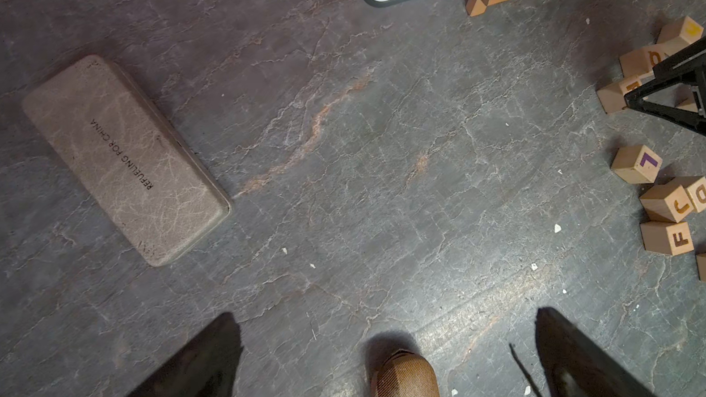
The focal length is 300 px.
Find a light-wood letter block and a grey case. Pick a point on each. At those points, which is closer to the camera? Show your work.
Light-wood letter block: pixel (636, 164), depth ≈ 32.8 cm
Grey case: pixel (109, 133), depth ≈ 23.6 cm
Compare the depths: 23.6 < 32.8
Closer to the camera: grey case
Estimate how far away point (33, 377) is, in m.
0.24
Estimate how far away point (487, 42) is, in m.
0.34
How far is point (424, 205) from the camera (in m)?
0.31
